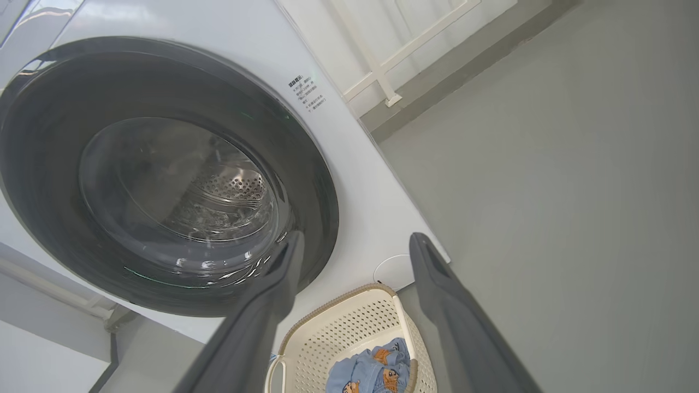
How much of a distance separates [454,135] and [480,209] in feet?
1.090

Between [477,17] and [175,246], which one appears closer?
[175,246]

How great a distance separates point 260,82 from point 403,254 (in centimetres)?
38.9

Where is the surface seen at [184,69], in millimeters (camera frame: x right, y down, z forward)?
(-169, -134, 279)

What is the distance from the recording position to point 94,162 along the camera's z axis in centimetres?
36.5

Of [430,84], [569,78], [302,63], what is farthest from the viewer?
[430,84]

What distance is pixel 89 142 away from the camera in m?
0.340

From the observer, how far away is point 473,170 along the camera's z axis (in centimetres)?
71.6

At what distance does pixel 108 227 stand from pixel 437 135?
881 mm

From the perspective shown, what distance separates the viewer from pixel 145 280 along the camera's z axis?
1.497ft

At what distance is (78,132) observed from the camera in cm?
32.2

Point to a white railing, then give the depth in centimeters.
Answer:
(380, 77), 109.3 centimeters

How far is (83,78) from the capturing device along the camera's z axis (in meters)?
0.277

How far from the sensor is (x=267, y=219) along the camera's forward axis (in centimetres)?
47.8

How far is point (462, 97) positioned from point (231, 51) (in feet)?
2.891

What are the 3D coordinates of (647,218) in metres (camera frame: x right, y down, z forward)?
(0.490, 0.033, 0.415)

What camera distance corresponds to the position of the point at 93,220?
0.404m
